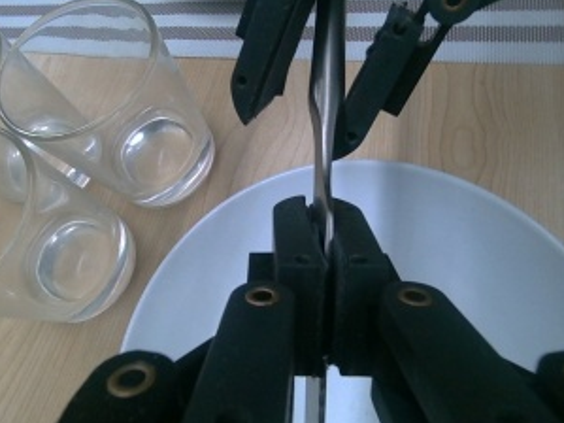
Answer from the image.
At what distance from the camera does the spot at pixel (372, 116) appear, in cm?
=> 10.2
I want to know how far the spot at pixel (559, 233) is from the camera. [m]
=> 0.188
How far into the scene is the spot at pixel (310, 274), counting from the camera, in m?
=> 0.080
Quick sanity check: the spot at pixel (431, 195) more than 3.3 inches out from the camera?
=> yes
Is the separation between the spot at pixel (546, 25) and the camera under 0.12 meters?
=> no
